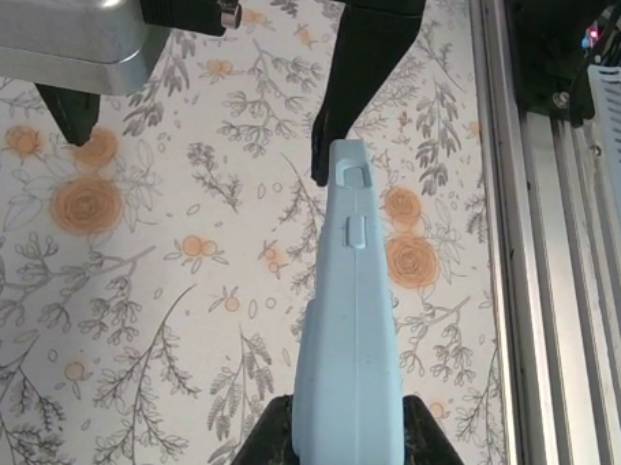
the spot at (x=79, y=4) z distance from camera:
105 mm.
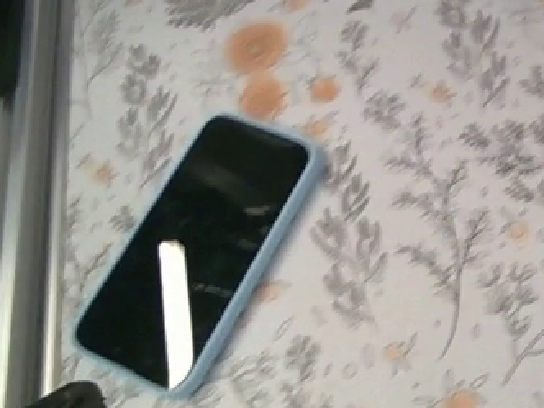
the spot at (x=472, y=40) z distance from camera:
408 mm.
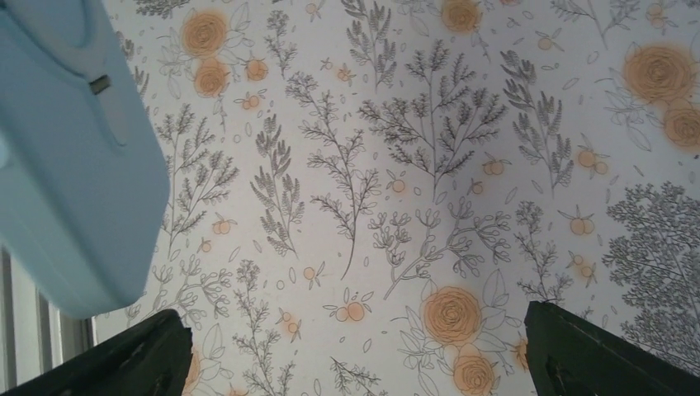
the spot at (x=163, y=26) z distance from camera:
295 mm.
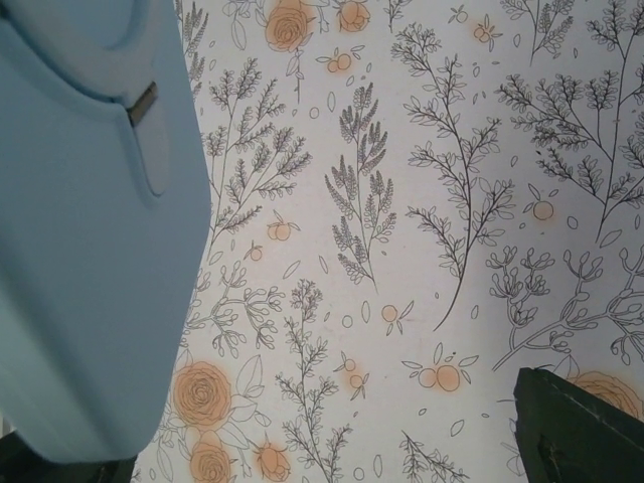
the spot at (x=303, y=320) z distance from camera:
237 mm.
